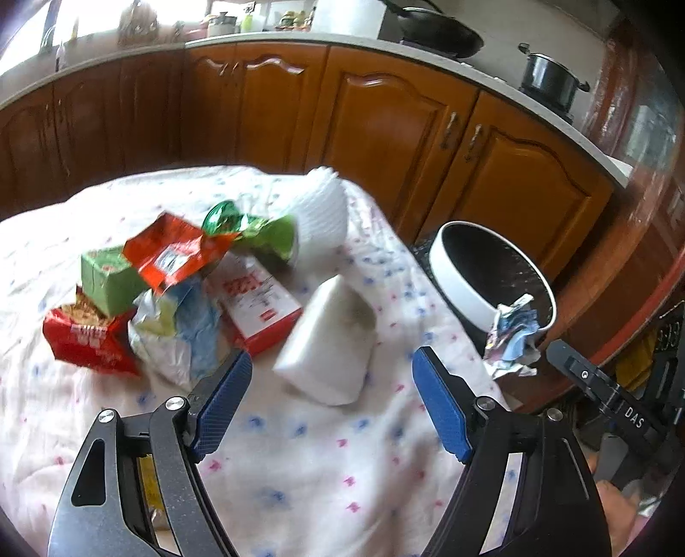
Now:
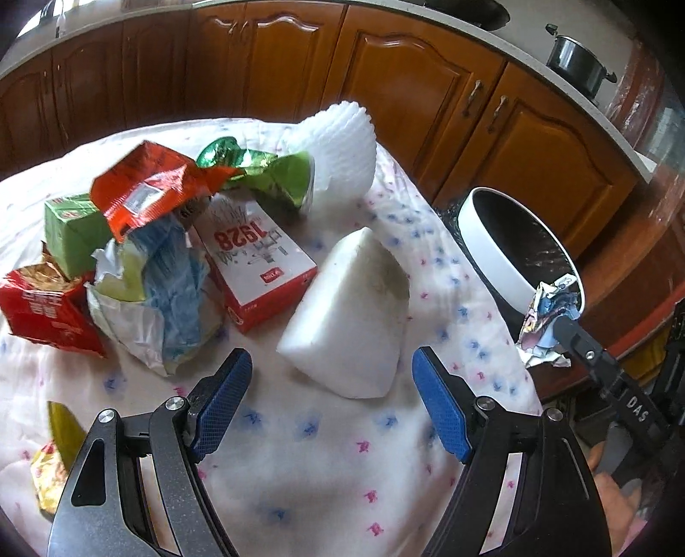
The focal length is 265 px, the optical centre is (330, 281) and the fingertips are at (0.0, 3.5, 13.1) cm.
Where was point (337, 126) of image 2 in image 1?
[314, 192]
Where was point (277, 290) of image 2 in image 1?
[272, 326]
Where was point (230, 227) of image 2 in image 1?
[234, 278]
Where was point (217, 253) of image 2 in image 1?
[226, 299]
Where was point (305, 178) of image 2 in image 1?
[290, 238]
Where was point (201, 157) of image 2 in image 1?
[208, 219]
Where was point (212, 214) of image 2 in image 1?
[221, 268]
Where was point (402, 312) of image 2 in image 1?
[370, 340]
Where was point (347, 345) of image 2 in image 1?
[324, 364]
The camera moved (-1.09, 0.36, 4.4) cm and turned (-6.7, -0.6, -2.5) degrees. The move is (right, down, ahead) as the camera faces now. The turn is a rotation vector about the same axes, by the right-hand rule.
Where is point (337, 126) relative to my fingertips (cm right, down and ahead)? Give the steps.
Same point in image 1: (314, 192)
Lens distortion: too large to triangulate
Estimated depth ≈ 14.4 cm
Right of the camera ≈ 0.5 cm
Down from the camera ≈ -9.6 cm
Offset = (right, down, depth) - fingertips = (0.5, -9.6, 14.4) - (0.0, 3.5, 13.1) = (0.5, -13.1, 1.3) cm
Between the fingers? no
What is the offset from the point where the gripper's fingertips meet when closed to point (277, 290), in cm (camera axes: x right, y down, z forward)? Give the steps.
Same point in image 1: (272, 326)
Lens distortion: small
Without the rotation = (272, 326) rotated by (6.7, 0.6, 2.5) degrees = (274, 292)
Shift in x = 274 - 277 = -3 px, too small to triangulate
Estimated depth ≈ 12.3 cm
Right of the camera = (x - centre x) * depth / focal length = (277 - 330) * 12.3 / 265 = -2.5 cm
Down from the camera = (y - centre y) * depth / focal length = (290 - 281) * 12.3 / 265 = 0.4 cm
Offset = (right, down, depth) - fingertips = (-2.5, 0.4, 12.3) - (0.0, 3.5, 13.1) = (-2.5, -3.1, -0.8) cm
Between the fingers? no
